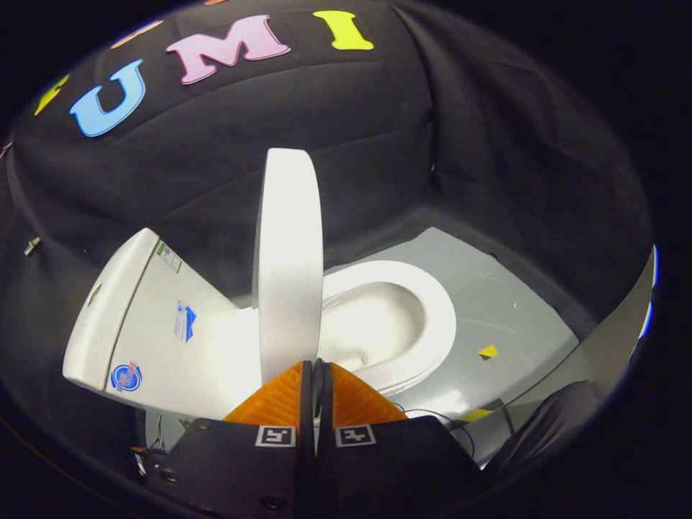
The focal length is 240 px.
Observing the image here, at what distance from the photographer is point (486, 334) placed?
0.664m

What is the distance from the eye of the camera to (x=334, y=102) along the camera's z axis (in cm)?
62.0

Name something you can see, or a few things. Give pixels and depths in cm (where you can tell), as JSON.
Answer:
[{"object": "seat", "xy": [419, 317]}, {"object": "small yellow-and-black marker", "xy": [487, 351], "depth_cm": 61.9}, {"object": "grey floor", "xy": [498, 303], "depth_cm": 73.2}, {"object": "white lid", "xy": [287, 267]}]

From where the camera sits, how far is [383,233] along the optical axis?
3.621 ft

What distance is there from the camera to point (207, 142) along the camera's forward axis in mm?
559

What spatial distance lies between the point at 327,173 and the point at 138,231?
0.772 m

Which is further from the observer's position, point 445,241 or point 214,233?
point 445,241

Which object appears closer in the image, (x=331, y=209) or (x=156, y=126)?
(x=156, y=126)

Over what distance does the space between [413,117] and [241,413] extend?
104.5cm

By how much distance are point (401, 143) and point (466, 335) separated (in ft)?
2.758

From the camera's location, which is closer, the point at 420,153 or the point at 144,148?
the point at 144,148

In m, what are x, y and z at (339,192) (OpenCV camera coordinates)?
(-0.018, -0.298, 0.878)

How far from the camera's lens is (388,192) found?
0.966 meters

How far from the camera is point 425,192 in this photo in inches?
41.23

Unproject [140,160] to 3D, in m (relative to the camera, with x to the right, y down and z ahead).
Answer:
(-0.653, -0.393, 0.480)

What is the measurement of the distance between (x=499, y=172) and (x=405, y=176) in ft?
1.354

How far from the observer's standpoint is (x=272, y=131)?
62.3cm

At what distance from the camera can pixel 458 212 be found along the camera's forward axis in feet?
3.305
